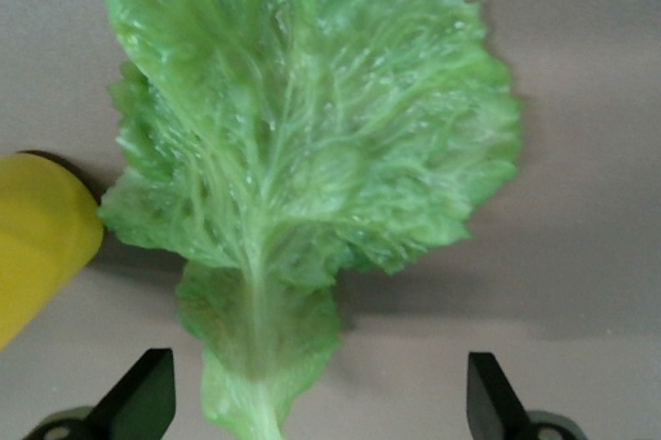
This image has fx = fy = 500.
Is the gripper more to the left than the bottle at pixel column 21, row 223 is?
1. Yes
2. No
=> 2.
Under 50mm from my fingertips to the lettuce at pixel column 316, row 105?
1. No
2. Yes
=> 1.
